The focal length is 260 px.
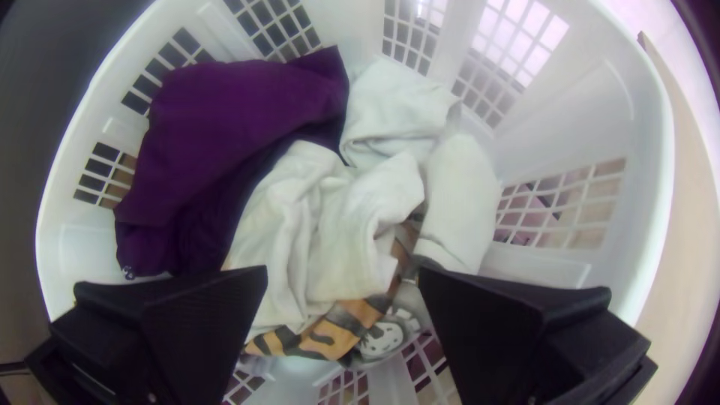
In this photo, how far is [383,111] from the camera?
263 mm

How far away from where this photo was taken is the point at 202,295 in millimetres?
61

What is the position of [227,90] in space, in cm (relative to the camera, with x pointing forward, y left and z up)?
(19.1, 9.8, 10.1)

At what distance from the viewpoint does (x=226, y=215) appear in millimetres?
234

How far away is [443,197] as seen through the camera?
0.669 feet

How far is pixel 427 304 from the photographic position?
99 millimetres

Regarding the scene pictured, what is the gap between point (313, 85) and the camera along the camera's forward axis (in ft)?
0.816

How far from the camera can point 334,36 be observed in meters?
0.305

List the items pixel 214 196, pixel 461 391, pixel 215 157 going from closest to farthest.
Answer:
pixel 461 391
pixel 215 157
pixel 214 196

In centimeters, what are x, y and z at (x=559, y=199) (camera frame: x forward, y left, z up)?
(17.1, -19.4, 0.7)

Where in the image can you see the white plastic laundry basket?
[585, 149]

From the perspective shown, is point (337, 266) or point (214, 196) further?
point (214, 196)

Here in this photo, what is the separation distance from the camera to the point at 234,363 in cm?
7.7

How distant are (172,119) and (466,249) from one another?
0.859ft

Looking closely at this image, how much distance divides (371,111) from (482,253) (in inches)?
7.13

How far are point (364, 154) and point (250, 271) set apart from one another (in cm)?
20.7

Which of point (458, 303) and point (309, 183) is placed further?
point (309, 183)

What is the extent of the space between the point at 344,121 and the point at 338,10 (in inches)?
6.48
